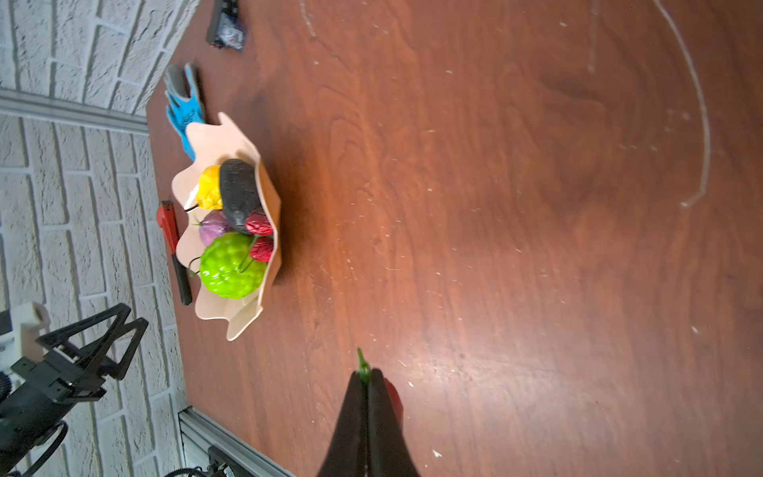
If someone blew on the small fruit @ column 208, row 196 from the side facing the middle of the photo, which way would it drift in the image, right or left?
Left.
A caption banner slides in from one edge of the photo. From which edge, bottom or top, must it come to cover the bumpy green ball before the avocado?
Bottom.
